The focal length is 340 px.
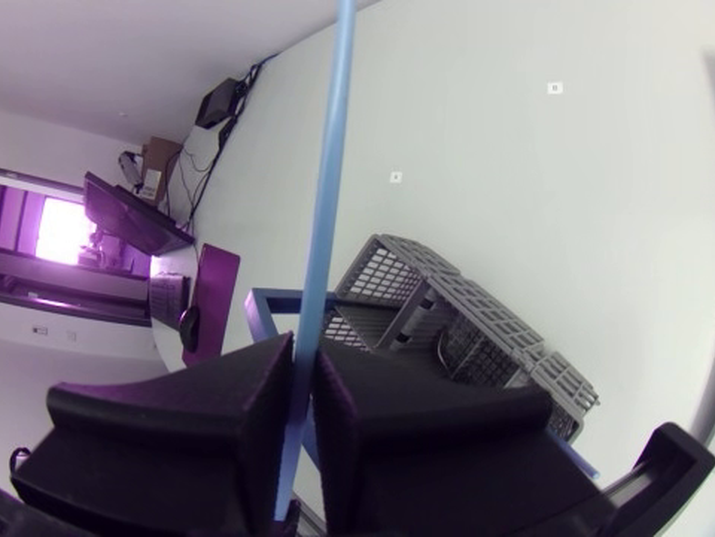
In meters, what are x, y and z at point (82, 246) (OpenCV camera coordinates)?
(-3.356, -0.229, 3.165)

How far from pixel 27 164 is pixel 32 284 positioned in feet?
7.148

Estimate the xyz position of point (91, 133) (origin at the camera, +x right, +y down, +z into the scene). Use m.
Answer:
(-1.981, -1.024, 1.829)

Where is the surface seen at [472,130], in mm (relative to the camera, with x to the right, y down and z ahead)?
(138, -155, 353)

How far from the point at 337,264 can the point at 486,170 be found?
24.2 centimetres

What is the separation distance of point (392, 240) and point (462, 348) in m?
0.117

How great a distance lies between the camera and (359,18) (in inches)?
20.86

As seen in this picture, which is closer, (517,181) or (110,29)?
(517,181)

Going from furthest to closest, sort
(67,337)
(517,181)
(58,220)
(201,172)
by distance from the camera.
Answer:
1. (58,220)
2. (67,337)
3. (201,172)
4. (517,181)

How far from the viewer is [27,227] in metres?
2.612

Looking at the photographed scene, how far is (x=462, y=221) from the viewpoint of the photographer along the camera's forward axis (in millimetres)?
353

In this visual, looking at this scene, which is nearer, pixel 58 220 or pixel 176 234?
pixel 176 234

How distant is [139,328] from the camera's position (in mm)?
2459

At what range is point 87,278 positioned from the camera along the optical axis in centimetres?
325.3

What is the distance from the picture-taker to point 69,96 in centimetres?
109.1

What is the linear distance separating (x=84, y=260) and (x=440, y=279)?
179.59 inches

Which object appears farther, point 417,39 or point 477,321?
point 417,39

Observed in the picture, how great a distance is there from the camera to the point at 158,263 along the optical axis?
1245mm

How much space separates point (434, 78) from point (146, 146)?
7.167 ft

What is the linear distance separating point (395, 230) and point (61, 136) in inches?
106.94

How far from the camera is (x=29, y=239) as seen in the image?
8.704 feet

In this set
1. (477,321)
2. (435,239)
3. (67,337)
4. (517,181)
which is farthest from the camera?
(67,337)

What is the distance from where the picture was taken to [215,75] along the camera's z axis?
930mm
